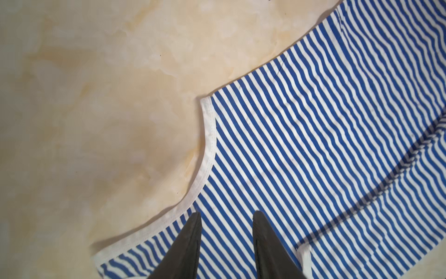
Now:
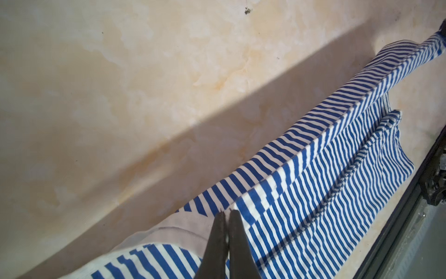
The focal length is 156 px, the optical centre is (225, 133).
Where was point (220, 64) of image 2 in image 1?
[249, 54]
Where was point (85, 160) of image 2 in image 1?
[161, 147]
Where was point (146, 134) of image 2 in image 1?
[197, 124]
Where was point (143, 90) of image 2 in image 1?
[191, 90]
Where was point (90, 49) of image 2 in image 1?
[155, 69]
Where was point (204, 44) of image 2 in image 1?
[234, 40]
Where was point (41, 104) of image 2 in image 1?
[133, 112]
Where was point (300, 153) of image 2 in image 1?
moved
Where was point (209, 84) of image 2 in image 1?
[241, 74]
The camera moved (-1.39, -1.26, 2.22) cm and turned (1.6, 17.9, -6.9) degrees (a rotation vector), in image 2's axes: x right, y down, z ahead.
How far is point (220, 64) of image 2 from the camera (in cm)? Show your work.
In image 1: (249, 54)
Lens distortion: small, but non-square pixels can throw off triangulation
Depth by eye: about 16.4 cm
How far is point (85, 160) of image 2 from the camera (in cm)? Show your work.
In image 1: (161, 147)
Lens distortion: small
Corrected for the turn = (161, 147) rotated by (-1.6, -17.9, 6.9) degrees = (91, 142)
Shift in y = 142 - 160 = -18 px
Pixels from centre = 142 - 133 = 9 px
Depth = (focal length * move down - pixels from centre * move ahead) / shift = (156 * (-1.26) - 9 * 2.22) / (-18) = (-196.56 - 19.98) / (-18) = -216.54 / (-18) = 12.0 cm
